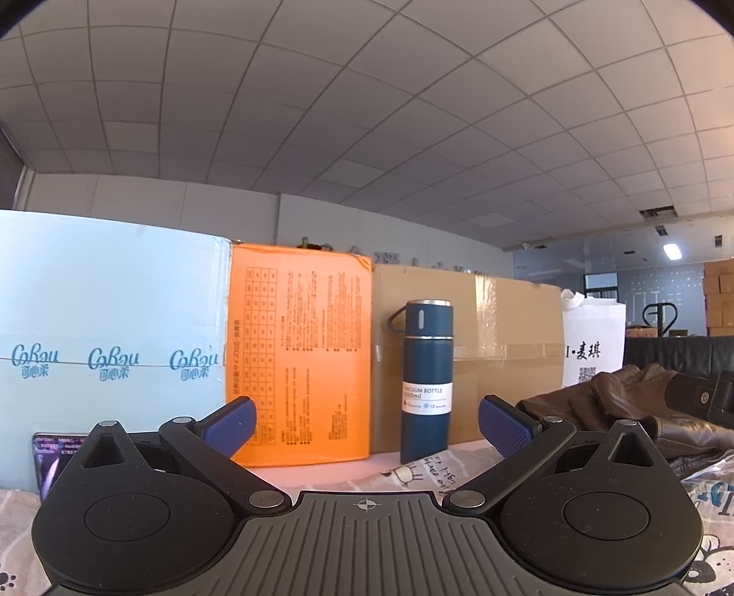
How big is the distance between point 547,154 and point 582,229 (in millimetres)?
2359

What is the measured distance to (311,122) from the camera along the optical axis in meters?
2.55

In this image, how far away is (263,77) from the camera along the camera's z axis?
6.251ft

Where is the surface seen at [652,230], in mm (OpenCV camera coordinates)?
(4319, -1294, 3742)

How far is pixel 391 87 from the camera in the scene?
2.08 meters

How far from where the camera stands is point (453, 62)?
68.91 inches

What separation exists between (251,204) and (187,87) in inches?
79.05

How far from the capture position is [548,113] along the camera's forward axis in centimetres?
211.1

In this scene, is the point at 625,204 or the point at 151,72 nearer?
the point at 151,72

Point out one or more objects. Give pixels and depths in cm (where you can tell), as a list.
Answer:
- garment (642,413)
- cardboard box (505,349): 55.8 cm
- white bag (594,339): 66.0 cm
- orange box (298,349): 43.2 cm
- pale blue carton (110,330): 25.8 cm
- blue vacuum bottle (427,381): 42.2 cm

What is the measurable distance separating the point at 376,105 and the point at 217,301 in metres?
2.57

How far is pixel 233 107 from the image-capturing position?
7.276 feet

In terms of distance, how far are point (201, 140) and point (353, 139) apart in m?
1.44

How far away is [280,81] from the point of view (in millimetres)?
1983

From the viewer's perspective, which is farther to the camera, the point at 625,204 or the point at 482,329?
the point at 625,204

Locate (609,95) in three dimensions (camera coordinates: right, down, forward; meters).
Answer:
(1.788, -1.636, 1.657)

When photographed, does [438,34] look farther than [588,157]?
No

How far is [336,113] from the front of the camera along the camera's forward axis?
2439mm
